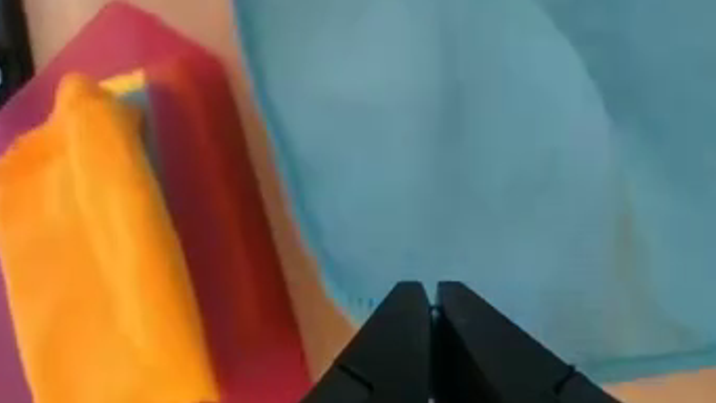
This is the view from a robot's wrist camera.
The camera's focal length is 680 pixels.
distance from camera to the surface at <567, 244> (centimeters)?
27
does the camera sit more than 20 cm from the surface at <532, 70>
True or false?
True
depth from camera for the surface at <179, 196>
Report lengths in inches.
13
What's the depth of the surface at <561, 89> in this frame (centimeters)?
28
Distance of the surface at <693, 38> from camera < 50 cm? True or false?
True
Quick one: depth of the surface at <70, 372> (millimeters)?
312
